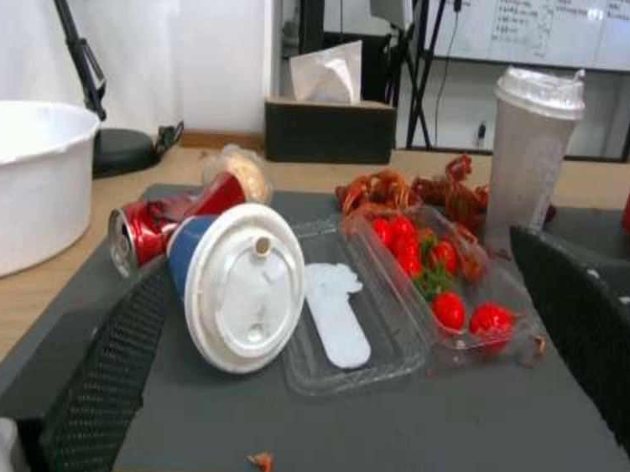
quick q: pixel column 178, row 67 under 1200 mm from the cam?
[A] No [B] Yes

B

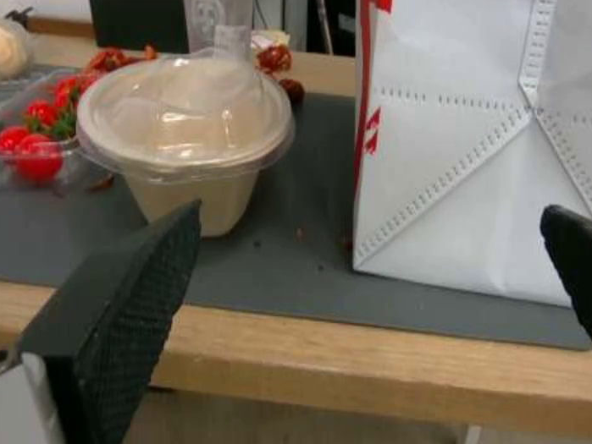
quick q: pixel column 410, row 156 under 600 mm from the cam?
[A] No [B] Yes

B

